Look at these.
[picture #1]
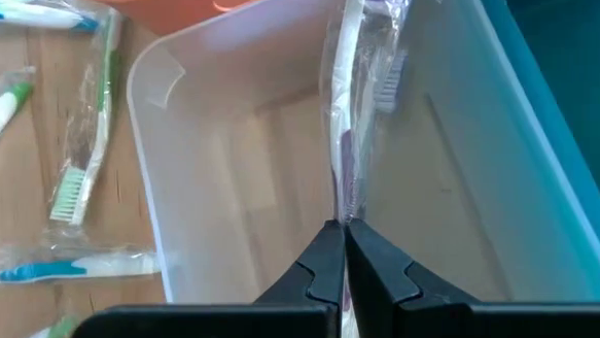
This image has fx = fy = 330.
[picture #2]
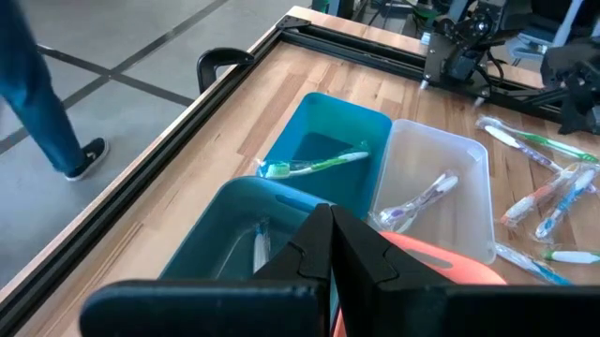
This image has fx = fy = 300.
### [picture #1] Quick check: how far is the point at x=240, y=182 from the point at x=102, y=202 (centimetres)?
Straight-line distance, the point at x=240, y=182 to the point at x=102, y=202: 8.4 cm.

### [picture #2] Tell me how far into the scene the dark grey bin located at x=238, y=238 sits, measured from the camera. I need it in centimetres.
The dark grey bin located at x=238, y=238 is at a depth of 33.8 cm.

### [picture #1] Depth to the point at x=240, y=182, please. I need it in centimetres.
Relative to the camera, the point at x=240, y=182 sits at a depth of 18.1 cm.

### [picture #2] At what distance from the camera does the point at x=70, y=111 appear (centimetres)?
The camera is separated from the point at x=70, y=111 by 161.4 cm.

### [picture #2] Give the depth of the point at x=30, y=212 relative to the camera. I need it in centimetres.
Measured from the camera, the point at x=30, y=212 is 121.3 cm away.

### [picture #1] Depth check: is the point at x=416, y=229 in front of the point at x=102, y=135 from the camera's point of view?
yes

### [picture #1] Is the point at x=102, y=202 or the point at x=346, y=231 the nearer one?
Comparing the point at x=102, y=202 and the point at x=346, y=231, the smaller distance from the camera belongs to the point at x=346, y=231.

